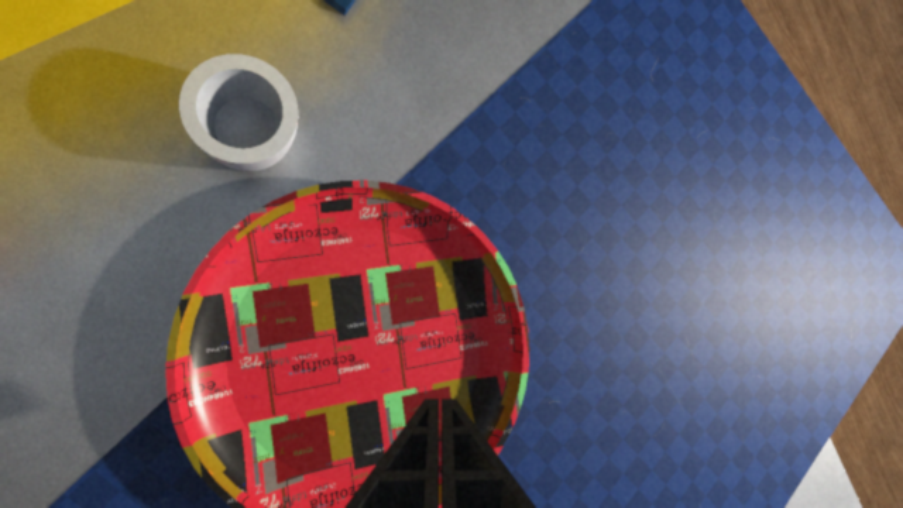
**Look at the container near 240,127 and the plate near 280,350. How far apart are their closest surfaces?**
0.012 m

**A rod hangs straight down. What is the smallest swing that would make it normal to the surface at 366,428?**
0 deg

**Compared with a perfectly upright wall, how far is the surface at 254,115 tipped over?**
90 deg

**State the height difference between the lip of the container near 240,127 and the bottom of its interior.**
0.023 m

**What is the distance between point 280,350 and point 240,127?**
0.085 m

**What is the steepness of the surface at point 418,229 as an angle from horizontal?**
24 deg

